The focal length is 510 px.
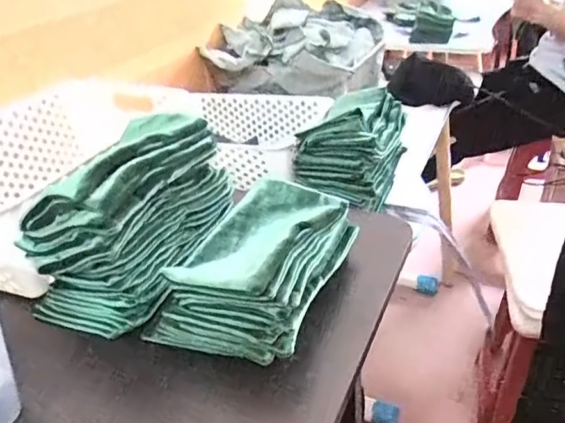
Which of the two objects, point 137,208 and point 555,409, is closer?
point 137,208

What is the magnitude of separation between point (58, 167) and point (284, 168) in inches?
12.25

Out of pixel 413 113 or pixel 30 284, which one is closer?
pixel 30 284

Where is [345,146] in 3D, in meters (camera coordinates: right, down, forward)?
(0.085, -0.087, 0.673)

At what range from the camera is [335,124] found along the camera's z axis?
0.673m

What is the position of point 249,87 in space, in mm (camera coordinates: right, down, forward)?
(-66, -248, 1020)

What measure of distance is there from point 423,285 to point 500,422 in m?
0.534

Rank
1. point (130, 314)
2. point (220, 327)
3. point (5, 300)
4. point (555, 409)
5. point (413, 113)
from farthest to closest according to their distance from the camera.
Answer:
point (413, 113), point (555, 409), point (5, 300), point (130, 314), point (220, 327)

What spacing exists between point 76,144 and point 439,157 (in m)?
1.241

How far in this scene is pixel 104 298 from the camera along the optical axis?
1.492 ft

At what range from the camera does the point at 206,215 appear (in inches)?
20.80

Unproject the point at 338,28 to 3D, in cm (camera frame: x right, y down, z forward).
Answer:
(11.4, -37.1, 102.1)

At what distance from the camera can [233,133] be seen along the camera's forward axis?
3.173ft

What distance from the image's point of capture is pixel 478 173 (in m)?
2.077

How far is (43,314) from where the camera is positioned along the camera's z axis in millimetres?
483

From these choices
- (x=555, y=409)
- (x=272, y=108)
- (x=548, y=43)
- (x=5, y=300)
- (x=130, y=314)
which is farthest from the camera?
(x=548, y=43)

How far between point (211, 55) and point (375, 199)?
473mm

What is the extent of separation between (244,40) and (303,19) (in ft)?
0.427

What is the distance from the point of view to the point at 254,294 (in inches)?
14.97

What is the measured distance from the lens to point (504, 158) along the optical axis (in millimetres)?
2091

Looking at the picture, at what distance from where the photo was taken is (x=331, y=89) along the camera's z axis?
0.924 meters

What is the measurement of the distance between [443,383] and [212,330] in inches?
44.88

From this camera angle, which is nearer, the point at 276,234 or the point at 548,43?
the point at 276,234
